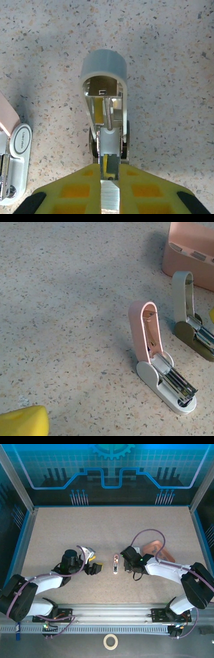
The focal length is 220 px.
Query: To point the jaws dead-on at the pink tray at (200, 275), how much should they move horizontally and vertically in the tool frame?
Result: 104 millimeters right / 10 millimeters up
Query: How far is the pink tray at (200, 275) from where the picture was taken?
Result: 328 millimeters
